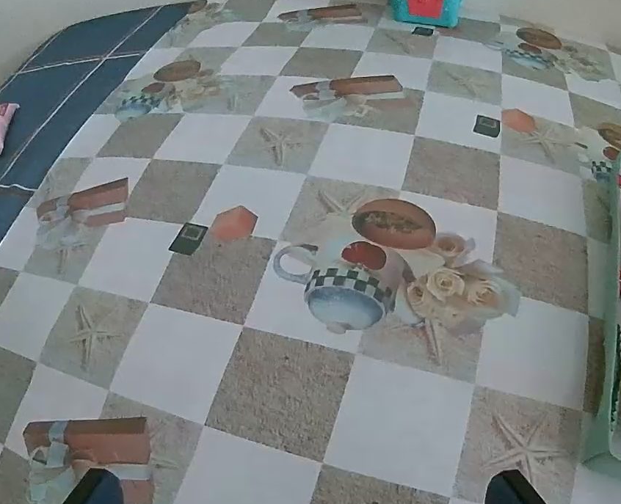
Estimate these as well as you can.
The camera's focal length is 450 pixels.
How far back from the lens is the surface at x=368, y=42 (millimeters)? Roughly 422 mm.
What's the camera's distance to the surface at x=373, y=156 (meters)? About 0.320 m from the camera.
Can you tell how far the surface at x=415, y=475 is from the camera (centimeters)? The camera is 19.3 cm from the surface at x=415, y=475.
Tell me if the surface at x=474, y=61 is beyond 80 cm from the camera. nope
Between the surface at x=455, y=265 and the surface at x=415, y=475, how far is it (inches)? Best guess: 4.9 in.
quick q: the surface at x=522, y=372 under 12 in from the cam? yep
